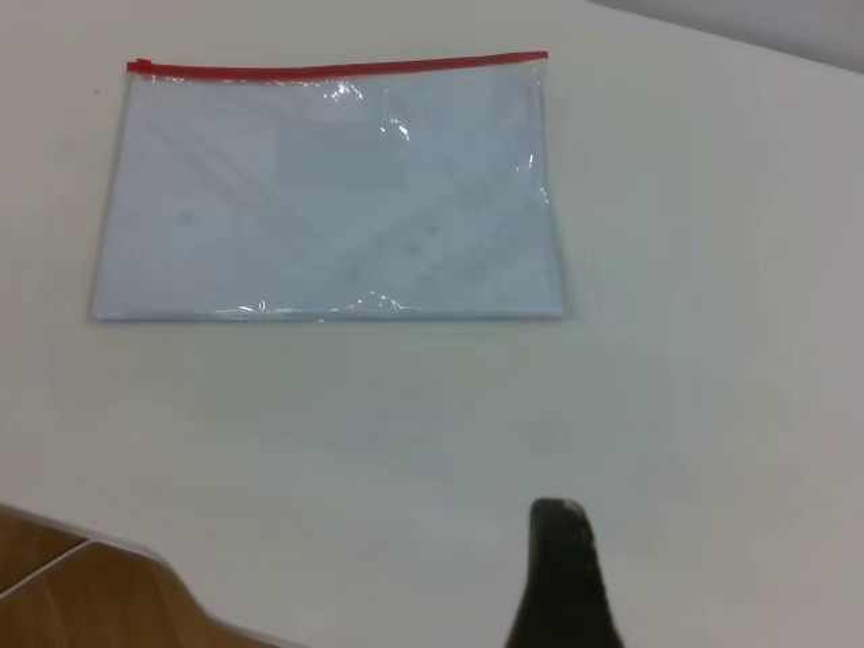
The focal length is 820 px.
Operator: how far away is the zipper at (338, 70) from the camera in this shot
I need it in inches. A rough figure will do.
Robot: approx. 26 in
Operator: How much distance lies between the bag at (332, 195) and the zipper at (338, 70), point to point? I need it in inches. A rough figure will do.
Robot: approx. 5 in
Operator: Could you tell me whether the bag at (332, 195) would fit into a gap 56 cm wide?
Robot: yes
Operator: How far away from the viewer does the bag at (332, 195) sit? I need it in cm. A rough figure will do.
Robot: approx. 60 cm
